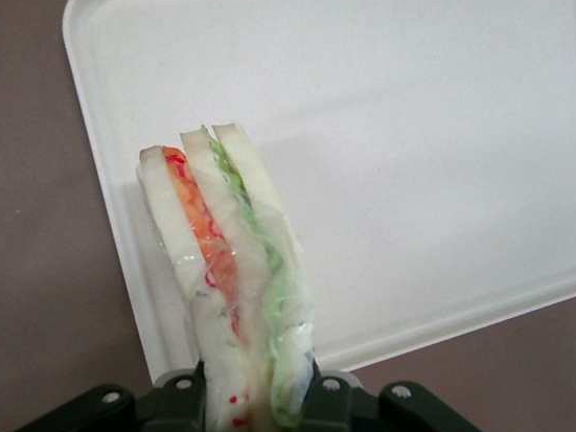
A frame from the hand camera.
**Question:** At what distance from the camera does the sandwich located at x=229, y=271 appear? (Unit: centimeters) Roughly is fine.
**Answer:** 15cm

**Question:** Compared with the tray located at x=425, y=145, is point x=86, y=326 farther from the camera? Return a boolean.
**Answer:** false

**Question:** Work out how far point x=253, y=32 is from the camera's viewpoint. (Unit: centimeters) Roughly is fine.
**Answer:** 26cm

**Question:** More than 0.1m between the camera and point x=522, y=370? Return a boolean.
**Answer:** true

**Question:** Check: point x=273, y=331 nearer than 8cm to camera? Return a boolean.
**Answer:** false

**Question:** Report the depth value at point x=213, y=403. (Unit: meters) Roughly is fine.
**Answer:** 0.12m

